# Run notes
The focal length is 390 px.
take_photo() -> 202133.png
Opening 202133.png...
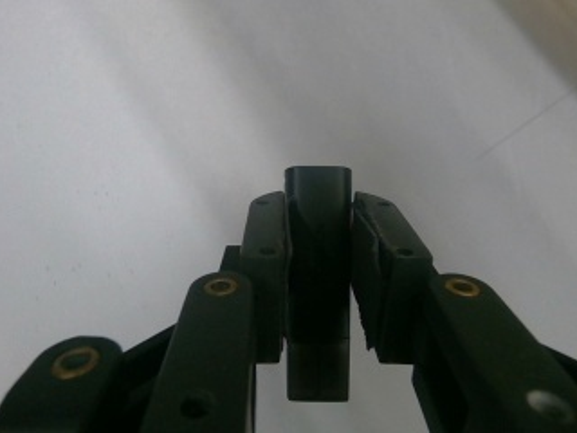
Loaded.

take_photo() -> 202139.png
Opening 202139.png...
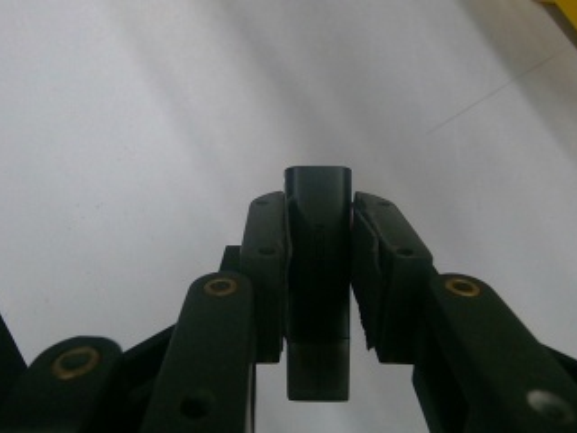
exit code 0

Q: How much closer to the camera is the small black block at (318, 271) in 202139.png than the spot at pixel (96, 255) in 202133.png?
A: 0.049 m.
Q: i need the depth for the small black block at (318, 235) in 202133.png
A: About 0.094 m.
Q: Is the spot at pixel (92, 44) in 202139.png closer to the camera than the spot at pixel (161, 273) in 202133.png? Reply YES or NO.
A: NO.
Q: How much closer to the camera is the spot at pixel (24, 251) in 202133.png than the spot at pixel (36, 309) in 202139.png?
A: 0.029 m.
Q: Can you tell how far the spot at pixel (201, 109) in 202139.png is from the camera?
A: About 0.186 m.
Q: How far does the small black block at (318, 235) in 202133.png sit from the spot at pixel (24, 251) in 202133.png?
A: About 0.115 m.
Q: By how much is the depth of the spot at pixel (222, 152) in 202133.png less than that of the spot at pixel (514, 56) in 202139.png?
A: 0.043 m.
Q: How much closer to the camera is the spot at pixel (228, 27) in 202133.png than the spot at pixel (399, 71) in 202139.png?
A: 0.028 m.
